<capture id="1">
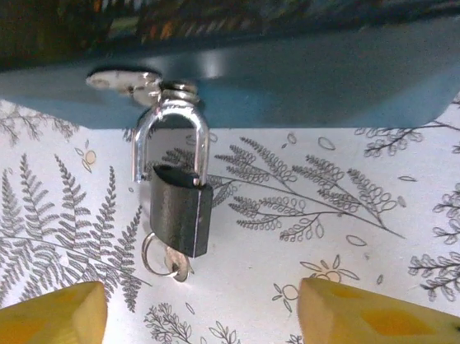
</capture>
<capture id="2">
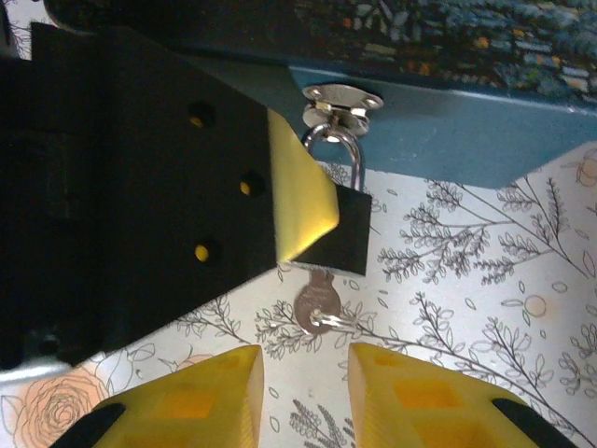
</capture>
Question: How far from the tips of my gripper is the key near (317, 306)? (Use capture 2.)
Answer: Looks like 6.2 cm.

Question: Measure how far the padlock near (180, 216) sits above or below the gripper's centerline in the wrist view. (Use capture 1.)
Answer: Looks like 1.3 cm up.

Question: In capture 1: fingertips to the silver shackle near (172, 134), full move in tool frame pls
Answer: Head 1.3 cm to the left, 2.4 cm up and 7.7 cm forward.

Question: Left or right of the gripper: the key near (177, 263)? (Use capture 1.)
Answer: The key near (177, 263)? left.

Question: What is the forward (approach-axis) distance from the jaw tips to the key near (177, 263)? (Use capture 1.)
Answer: 4.2 cm ahead.

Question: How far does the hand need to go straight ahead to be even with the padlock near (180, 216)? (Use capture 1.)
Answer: Looks like 2.3 cm.

